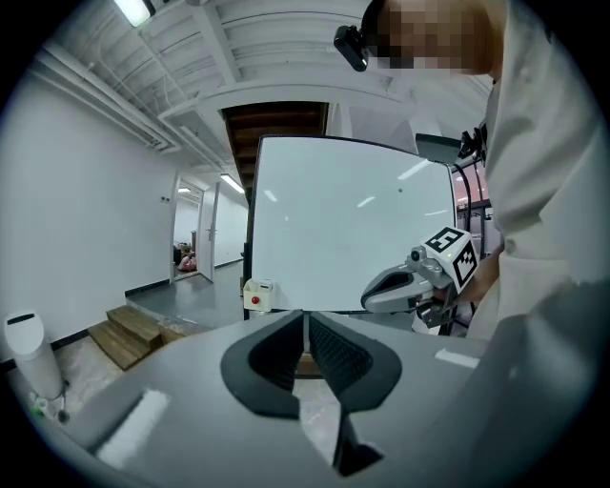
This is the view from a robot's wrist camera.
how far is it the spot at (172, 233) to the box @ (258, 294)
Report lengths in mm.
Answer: Just about 2773 millimetres.
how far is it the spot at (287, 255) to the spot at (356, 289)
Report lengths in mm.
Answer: Just about 371 millimetres.
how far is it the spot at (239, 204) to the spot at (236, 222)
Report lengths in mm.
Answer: Just about 574 millimetres.
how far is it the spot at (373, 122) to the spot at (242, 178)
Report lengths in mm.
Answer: Just about 2096 millimetres.
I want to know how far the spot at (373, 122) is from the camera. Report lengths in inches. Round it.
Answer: About 53 inches.
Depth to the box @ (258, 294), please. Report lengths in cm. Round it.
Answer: Somewhere near 55 centimetres.
